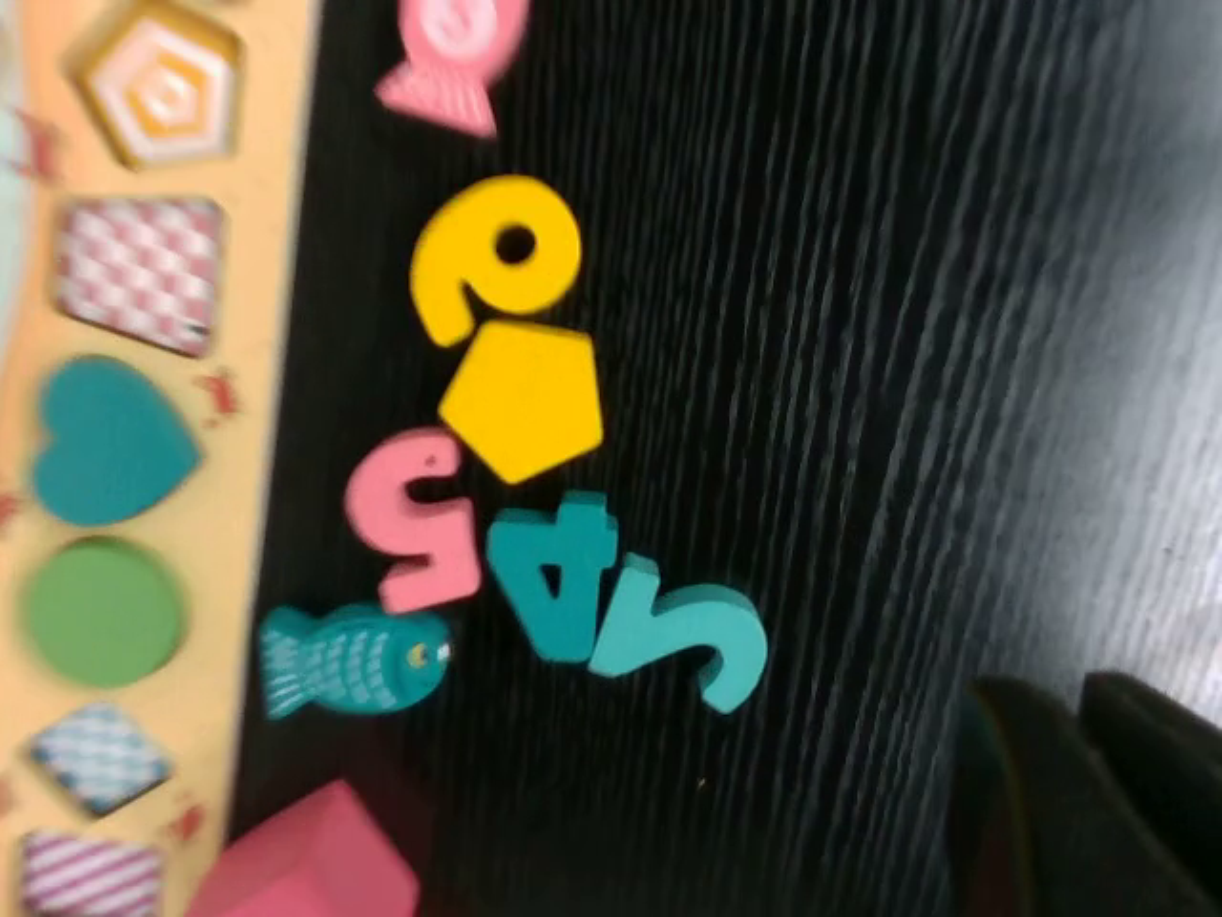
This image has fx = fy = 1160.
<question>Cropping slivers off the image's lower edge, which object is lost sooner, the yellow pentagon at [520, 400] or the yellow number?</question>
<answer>the yellow pentagon</answer>
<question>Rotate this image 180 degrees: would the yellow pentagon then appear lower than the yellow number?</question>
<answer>no</answer>
